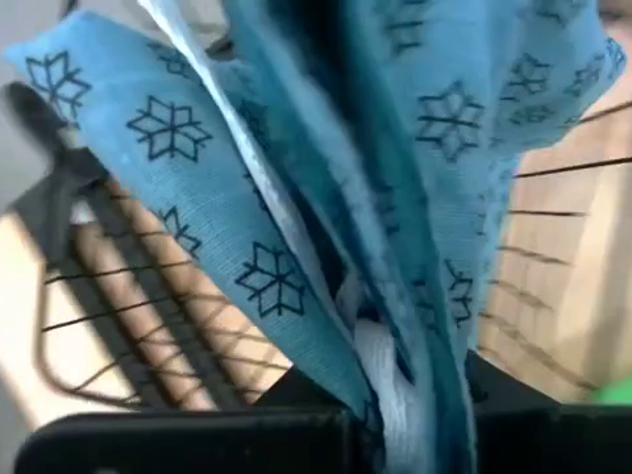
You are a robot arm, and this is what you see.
[request] Tell me the distance from the viewpoint to the surface at 163,373.
(1) 71 centimetres
(2) 17 centimetres
(3) 35 centimetres
(4) 9 centimetres
[reply] (3) 35 centimetres
[request] Find the depth of the surface at 179,314.
(1) 309 centimetres
(2) 150 centimetres
(3) 35 centimetres
(4) 73 centimetres
[reply] (3) 35 centimetres
[request] Out of the surface at 562,325 and the surface at 102,204, which one is the farther away?
(1) the surface at 562,325
(2) the surface at 102,204
[reply] (2) the surface at 102,204
[request] Checking: how far is the surface at 3,298 from my camera right now?
(1) 40 centimetres
(2) 57 centimetres
[reply] (1) 40 centimetres
[request] Ranking the surface at 306,287 and the surface at 553,149 by distance from the camera, which comes out farther?
(1) the surface at 553,149
(2) the surface at 306,287
[reply] (1) the surface at 553,149
